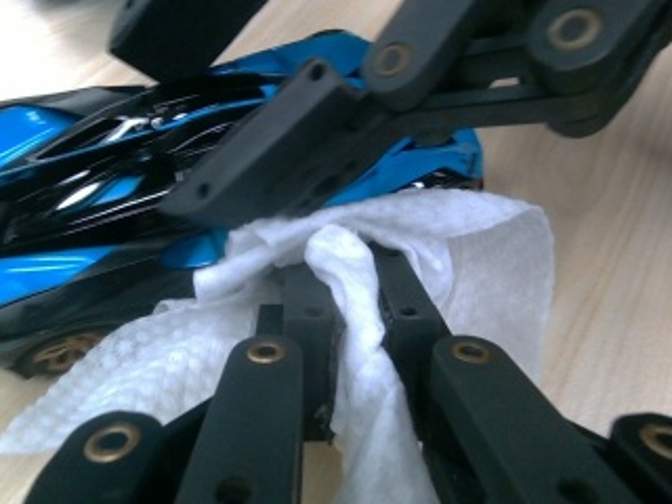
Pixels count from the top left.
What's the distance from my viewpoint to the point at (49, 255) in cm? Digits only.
8.7
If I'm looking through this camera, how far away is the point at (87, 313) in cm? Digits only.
8.5
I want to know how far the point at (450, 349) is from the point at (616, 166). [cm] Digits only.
12.7
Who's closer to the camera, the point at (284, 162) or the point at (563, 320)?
point at (284, 162)
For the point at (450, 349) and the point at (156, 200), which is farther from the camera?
point at (156, 200)
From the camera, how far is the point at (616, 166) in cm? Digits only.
16.0
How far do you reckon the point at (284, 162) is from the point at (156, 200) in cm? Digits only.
3.5
